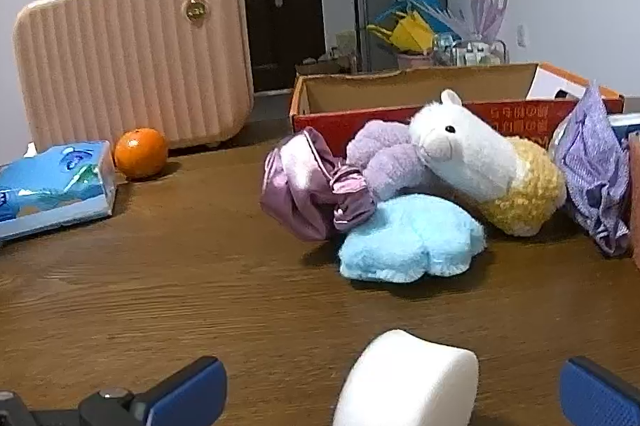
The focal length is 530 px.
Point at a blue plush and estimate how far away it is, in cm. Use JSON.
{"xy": [409, 248], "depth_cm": 31.1}
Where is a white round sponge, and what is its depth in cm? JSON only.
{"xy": [406, 413], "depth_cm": 16.3}
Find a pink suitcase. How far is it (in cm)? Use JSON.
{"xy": [132, 52], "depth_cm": 54.7}
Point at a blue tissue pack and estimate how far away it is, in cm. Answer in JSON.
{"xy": [48, 188], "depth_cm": 41.6}
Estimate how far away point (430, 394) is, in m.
0.166
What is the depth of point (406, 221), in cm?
33.1
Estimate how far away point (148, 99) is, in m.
0.577
